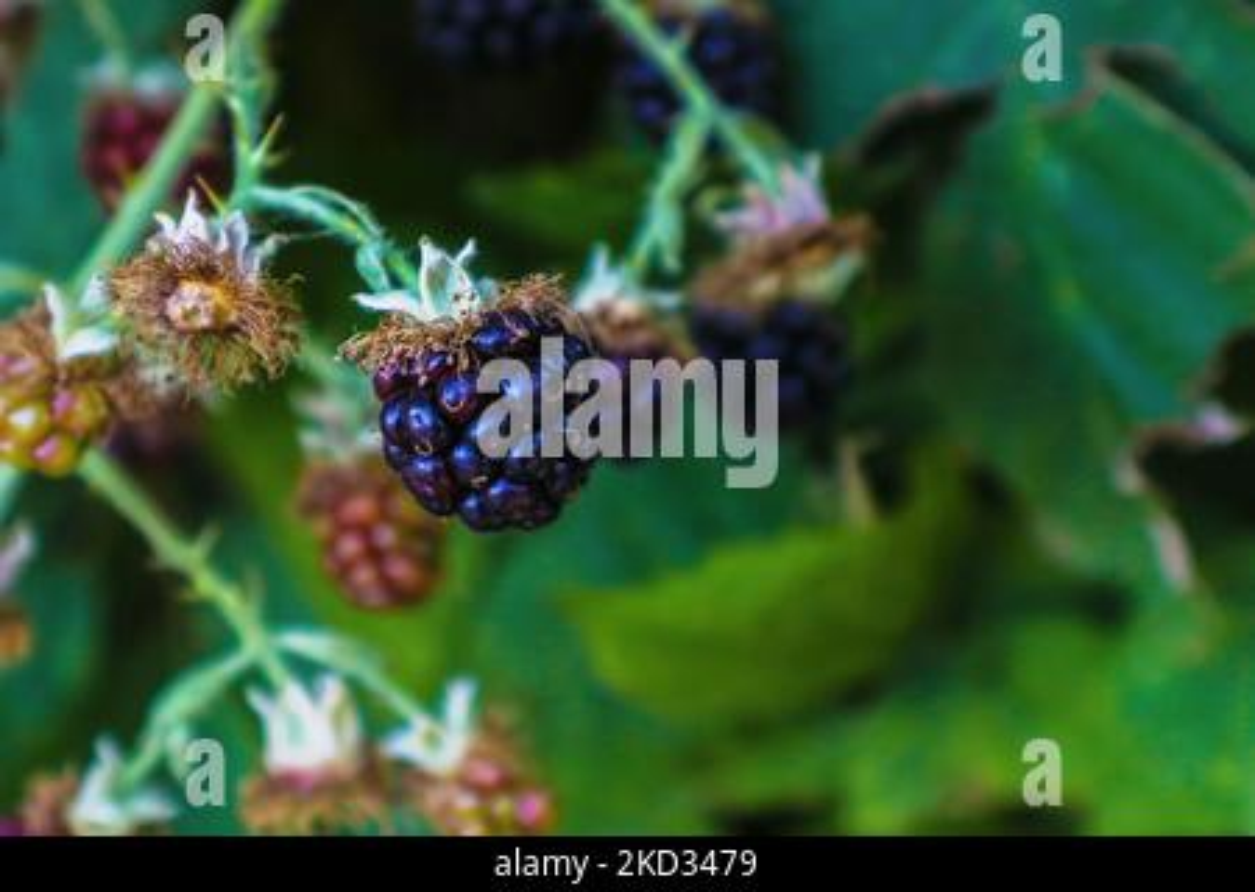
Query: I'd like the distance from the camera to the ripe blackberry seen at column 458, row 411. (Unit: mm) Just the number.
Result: 221
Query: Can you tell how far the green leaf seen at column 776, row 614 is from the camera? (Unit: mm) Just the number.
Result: 315
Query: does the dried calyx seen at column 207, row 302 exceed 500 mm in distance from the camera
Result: no
